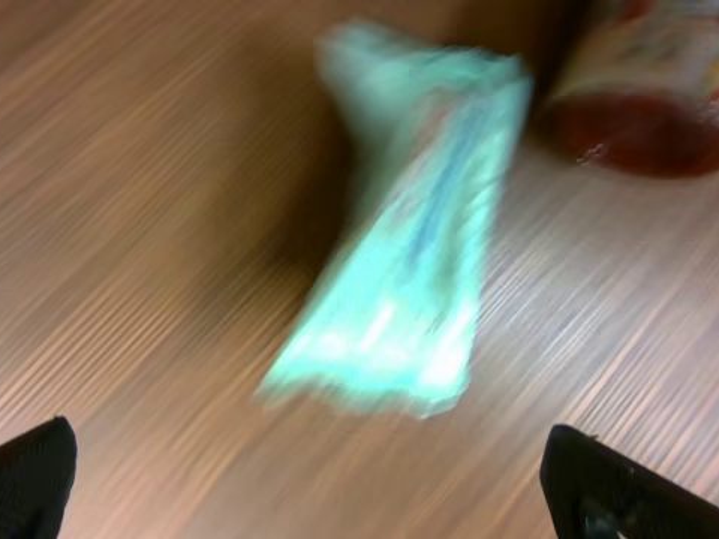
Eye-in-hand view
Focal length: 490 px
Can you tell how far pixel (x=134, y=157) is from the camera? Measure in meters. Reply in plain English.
Relative to the camera, pixel (x=134, y=157) sits at a depth of 0.156m.
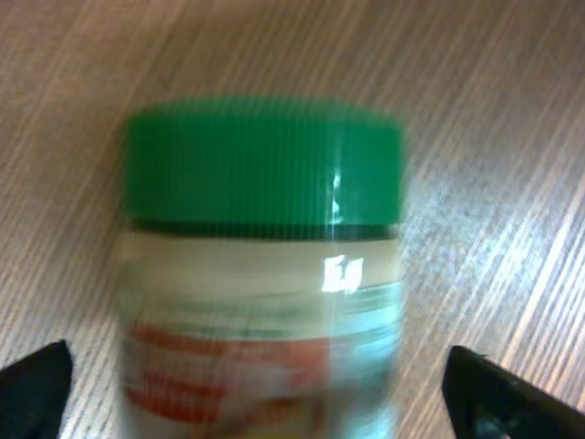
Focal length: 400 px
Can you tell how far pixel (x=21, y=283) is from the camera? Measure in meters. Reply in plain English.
Relative to the camera, pixel (x=21, y=283) sits at a depth of 0.112m.
